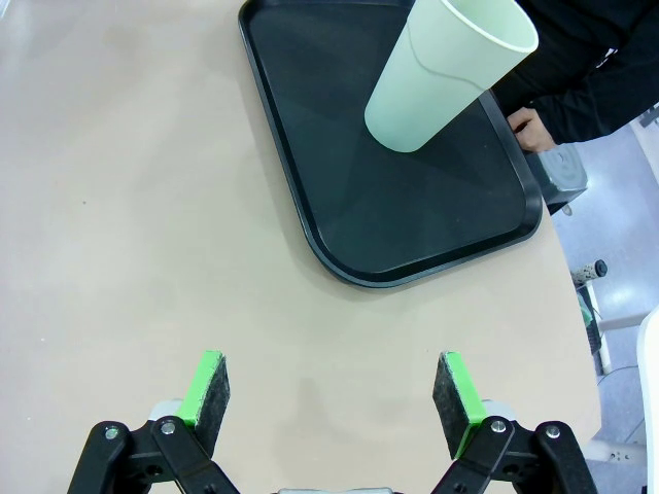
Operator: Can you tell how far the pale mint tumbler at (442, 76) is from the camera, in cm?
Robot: 22.9 cm.
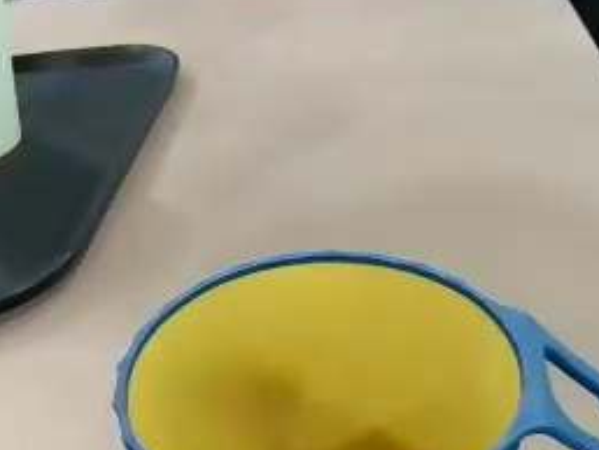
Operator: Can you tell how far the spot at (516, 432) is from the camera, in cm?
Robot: 13.8 cm.
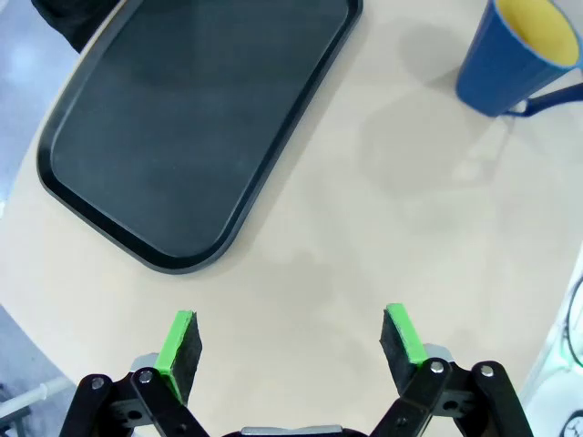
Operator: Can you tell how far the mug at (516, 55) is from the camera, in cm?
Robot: 16.1 cm.
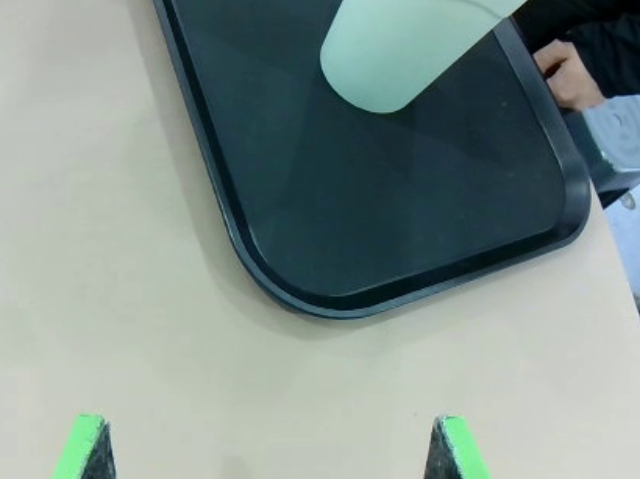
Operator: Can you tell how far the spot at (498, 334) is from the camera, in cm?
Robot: 32.8 cm.
